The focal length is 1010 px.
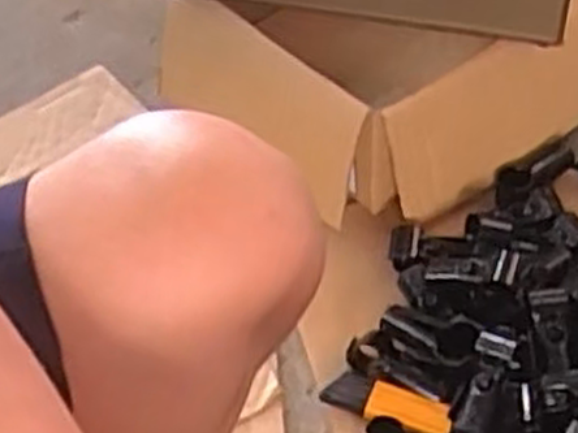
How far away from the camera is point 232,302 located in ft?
1.314

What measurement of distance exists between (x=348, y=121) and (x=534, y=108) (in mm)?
185

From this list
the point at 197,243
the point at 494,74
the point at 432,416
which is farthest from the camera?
the point at 494,74

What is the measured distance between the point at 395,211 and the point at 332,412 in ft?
0.684

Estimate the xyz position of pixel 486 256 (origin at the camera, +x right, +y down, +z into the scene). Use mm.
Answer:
(167, 34, 843)

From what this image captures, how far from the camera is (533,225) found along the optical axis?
88.5 centimetres

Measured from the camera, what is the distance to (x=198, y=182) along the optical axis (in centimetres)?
41.1

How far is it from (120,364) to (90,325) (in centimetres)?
1.9

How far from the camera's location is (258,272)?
1.334 ft

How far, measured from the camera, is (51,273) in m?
0.405

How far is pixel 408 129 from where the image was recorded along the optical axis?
2.842 feet

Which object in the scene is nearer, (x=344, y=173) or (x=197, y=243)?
(x=197, y=243)

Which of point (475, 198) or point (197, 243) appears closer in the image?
point (197, 243)

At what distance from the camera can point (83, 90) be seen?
1.083 meters

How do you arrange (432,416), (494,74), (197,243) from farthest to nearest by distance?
(494,74) > (432,416) > (197,243)

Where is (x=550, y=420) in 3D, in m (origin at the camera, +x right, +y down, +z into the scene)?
(0.193, 0.150, 0.741)

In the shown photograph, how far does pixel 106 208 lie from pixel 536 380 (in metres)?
0.447

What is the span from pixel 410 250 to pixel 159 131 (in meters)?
0.481

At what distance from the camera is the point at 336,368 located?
0.848 meters

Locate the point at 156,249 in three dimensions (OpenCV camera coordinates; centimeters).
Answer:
(-4.9, 1.2, 39.7)

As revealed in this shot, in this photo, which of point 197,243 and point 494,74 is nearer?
point 197,243

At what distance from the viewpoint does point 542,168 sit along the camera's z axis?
3.026 feet

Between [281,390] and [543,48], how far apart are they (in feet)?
1.234
